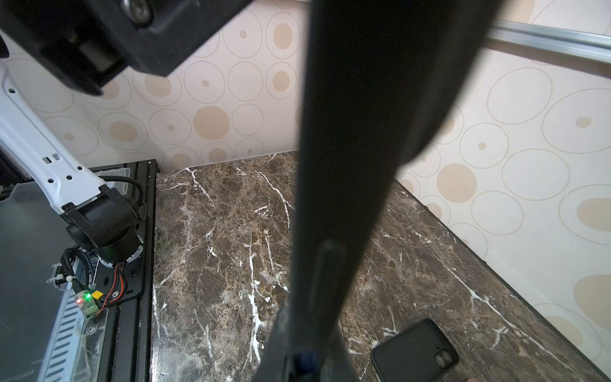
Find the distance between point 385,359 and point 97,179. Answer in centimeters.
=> 54.4 centimeters
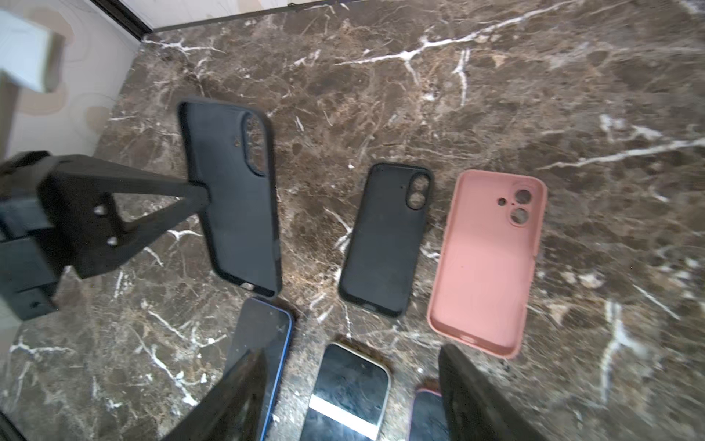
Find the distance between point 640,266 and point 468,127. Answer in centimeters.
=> 17.7 centimeters
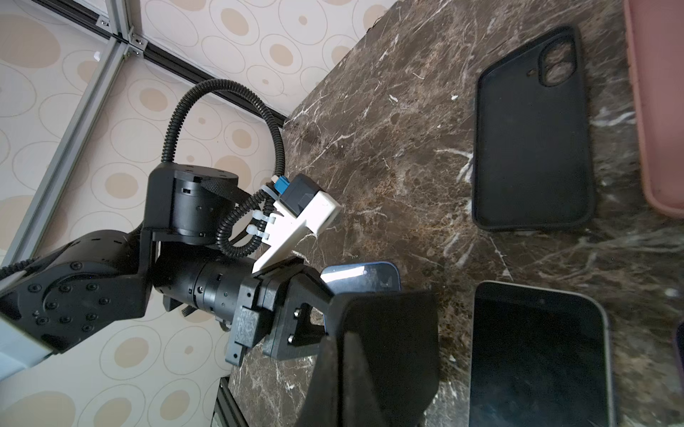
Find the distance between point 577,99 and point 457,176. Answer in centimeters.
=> 9.4 centimeters
